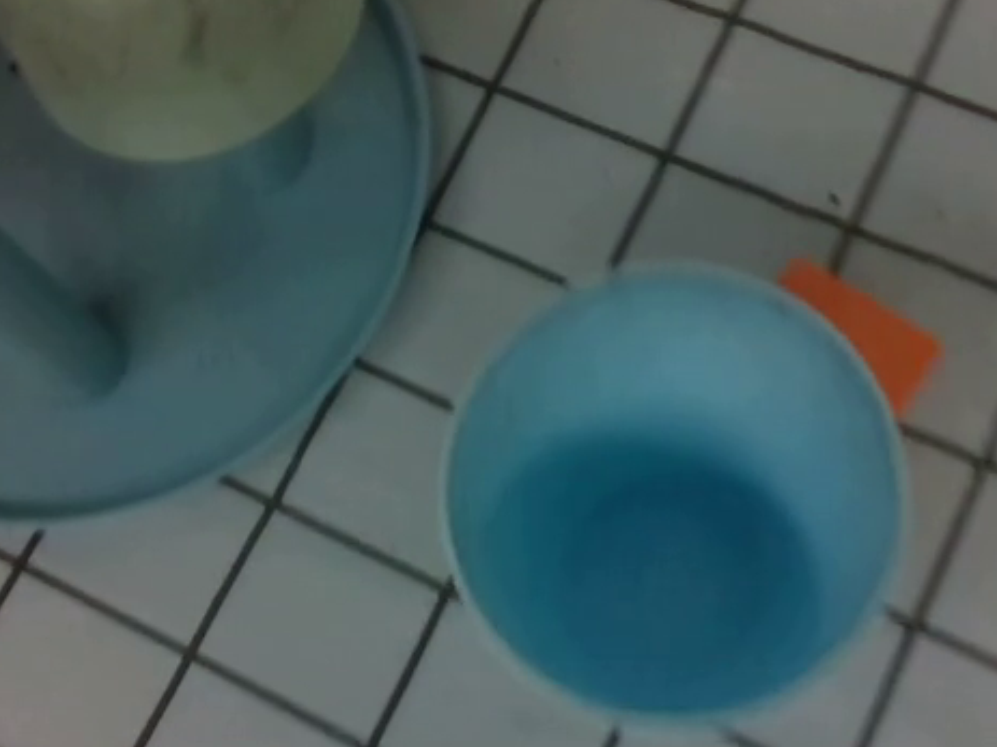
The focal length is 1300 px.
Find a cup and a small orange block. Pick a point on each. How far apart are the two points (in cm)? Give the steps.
Cup: pixel (677, 500), depth ≈ 30.9 cm
Small orange block: pixel (901, 354), depth ≈ 31.1 cm
Offset across the image ≈ 6.4 cm
Depth offset = 31.1 - 30.9 = 0.2 cm
Distance = sqrt(offset across the image^2 + depth offset^2) = sqrt(6.4^2 + 0.2^2) = 6.4 cm
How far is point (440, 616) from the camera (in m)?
0.315
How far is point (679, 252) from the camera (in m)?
0.326
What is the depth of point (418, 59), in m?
0.346
